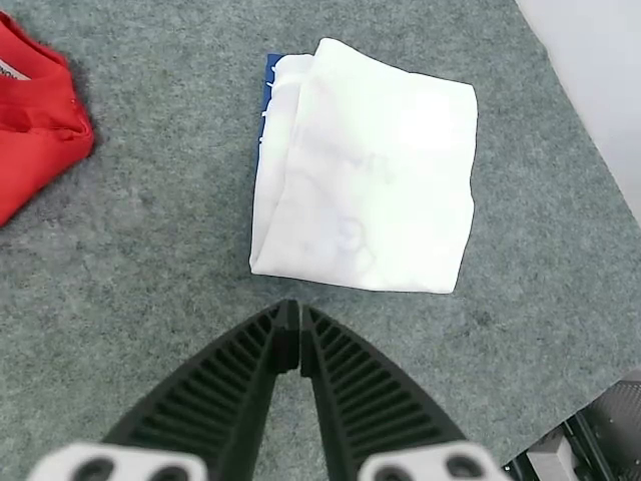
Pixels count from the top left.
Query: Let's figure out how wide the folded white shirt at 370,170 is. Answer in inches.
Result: 5.9 in, roughly.
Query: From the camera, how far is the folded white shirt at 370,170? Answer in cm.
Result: 30.2 cm.
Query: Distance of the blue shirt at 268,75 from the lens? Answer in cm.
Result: Approximately 34.7 cm.
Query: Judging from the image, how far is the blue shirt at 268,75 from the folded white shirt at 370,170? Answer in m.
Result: approx 0.117 m
